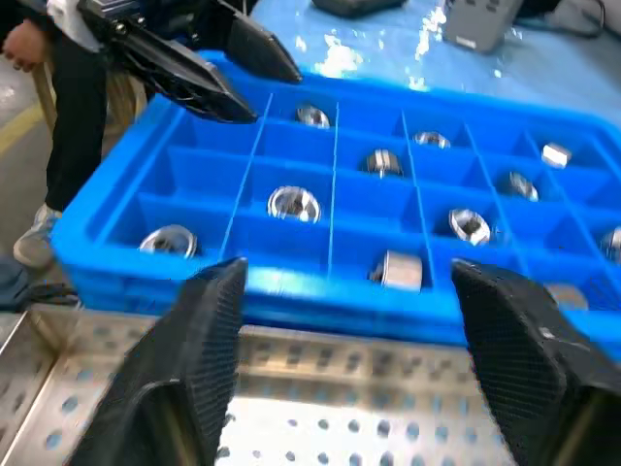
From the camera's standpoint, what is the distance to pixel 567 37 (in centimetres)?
69.3

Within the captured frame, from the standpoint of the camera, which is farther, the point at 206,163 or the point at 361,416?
the point at 206,163

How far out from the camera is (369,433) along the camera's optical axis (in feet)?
0.587

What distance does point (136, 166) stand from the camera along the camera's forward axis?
8.94 inches

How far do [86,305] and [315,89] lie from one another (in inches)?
9.36

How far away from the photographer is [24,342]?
16.4 centimetres

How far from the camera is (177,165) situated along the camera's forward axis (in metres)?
0.261

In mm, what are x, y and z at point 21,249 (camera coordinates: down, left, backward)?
(45, 762, -1012)

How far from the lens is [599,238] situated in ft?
0.865

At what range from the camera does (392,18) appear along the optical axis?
64.0 cm

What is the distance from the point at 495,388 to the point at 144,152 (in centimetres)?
22.5

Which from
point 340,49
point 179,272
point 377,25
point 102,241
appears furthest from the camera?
point 377,25

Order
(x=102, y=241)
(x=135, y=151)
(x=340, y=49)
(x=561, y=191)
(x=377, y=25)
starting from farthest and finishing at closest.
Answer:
(x=377, y=25) > (x=340, y=49) > (x=561, y=191) > (x=135, y=151) > (x=102, y=241)

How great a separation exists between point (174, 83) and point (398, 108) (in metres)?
0.208

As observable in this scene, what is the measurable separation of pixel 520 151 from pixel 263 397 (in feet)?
0.972

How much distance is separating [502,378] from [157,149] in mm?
234

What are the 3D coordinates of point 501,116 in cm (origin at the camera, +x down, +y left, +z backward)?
(-10.1, -16.9, -32.8)

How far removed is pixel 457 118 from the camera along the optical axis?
0.332m

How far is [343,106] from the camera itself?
0.330m

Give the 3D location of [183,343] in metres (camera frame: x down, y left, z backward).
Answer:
(0.019, 0.021, -0.066)

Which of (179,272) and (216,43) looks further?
(216,43)

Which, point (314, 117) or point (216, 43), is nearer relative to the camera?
point (216, 43)
